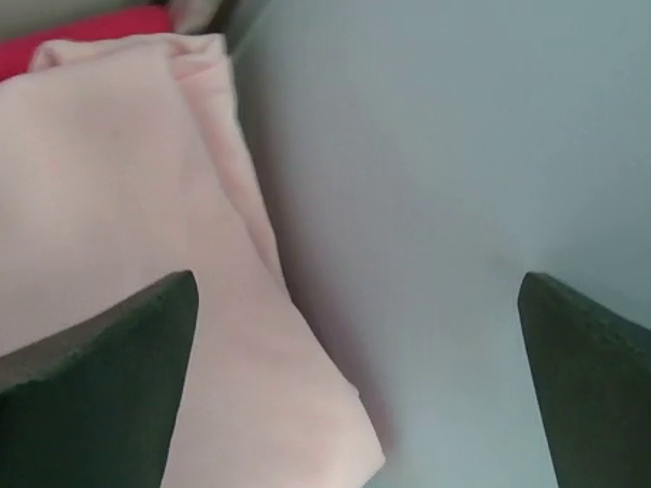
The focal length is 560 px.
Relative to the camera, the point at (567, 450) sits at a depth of 0.11 meters.
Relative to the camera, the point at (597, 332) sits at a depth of 0.10 meters.
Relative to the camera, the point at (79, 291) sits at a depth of 0.22 meters.
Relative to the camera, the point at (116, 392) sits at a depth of 0.10 meters.
